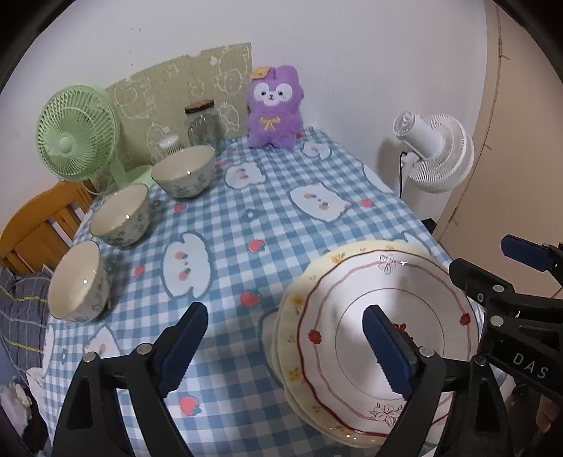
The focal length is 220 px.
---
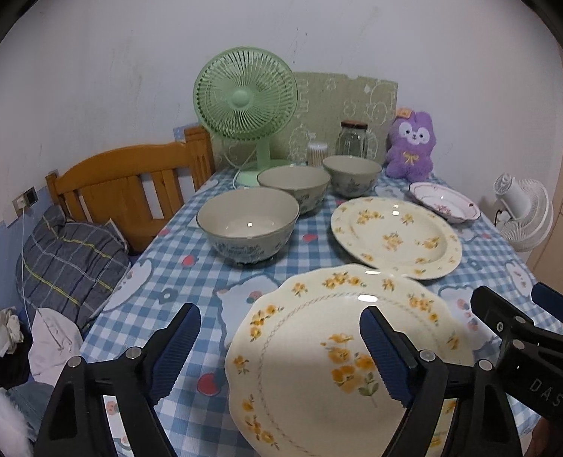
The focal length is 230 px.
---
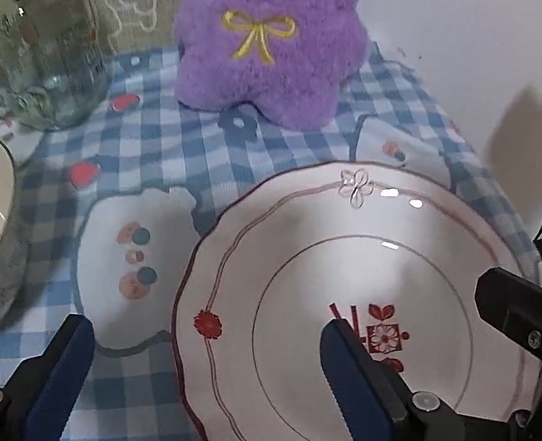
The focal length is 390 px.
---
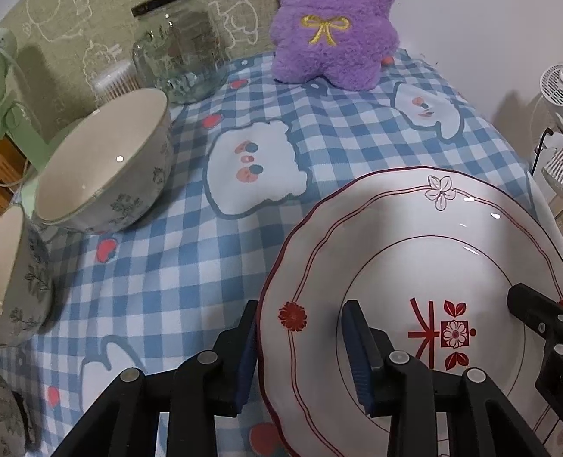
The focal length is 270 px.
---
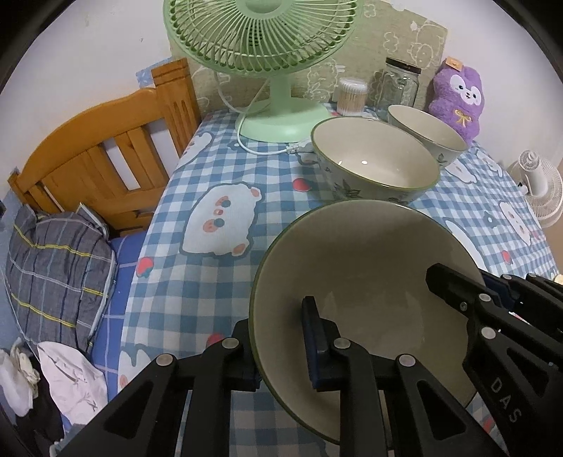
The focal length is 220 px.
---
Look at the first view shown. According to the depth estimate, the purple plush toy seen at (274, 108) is 41.3 centimetres from the camera.
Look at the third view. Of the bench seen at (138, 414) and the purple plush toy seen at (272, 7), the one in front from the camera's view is the bench.
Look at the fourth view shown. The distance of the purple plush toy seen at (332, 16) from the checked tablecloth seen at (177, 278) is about 25.5 centimetres.
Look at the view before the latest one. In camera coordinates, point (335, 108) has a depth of 22.6 centimetres.
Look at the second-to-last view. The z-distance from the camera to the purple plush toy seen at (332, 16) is 18.3 centimetres.
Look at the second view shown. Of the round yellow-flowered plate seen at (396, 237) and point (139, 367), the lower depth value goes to point (139, 367).
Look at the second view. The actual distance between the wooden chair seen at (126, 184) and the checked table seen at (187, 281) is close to 67.0 centimetres.
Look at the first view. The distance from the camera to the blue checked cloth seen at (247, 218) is 32.5 centimetres.
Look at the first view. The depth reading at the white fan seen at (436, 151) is 49.1 centimetres.
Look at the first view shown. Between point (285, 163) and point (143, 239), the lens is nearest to point (143, 239).
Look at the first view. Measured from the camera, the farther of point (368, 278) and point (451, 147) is point (451, 147).
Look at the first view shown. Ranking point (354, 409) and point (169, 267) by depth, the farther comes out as point (169, 267).
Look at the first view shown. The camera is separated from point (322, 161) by 42.1 centimetres.
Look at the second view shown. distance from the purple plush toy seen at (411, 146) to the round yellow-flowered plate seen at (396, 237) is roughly 33.7 centimetres
